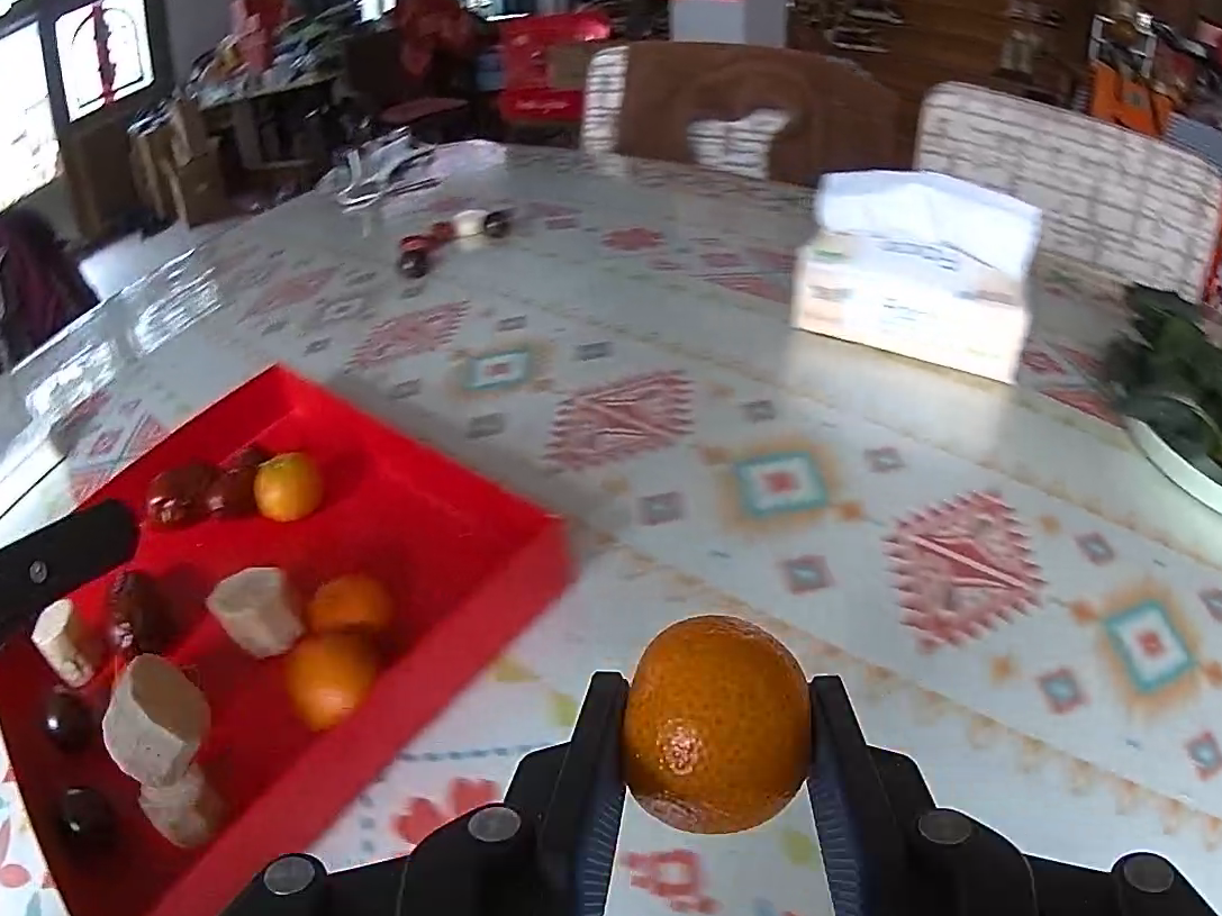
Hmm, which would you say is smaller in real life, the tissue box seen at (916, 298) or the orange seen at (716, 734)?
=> The orange
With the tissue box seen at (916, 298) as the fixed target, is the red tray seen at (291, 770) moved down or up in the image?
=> Up
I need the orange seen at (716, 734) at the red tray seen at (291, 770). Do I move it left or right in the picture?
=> Left
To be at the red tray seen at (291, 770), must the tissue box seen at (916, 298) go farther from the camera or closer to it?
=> Closer
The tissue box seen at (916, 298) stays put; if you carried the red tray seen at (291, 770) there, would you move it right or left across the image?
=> Right
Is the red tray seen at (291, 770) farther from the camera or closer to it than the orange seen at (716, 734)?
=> Farther
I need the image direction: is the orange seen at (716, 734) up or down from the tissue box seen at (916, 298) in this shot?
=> Down
